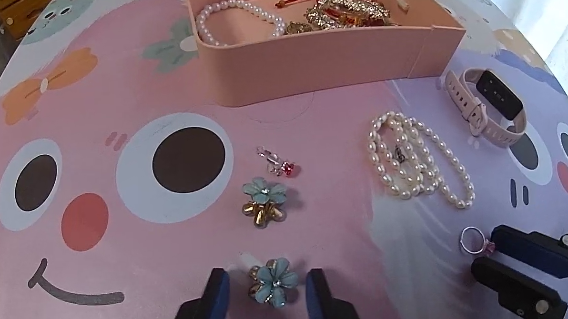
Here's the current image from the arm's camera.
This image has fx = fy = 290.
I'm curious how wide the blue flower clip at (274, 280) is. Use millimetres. roughly 18 mm
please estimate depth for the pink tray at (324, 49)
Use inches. roughly 5.7 in
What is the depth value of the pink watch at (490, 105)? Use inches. roughly 7.1 in
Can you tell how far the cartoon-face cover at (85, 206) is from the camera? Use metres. roughly 0.144 m
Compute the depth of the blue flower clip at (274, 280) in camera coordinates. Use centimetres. roughly 12.5 cm
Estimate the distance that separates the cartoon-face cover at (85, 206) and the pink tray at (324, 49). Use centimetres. roughly 16.0 cm
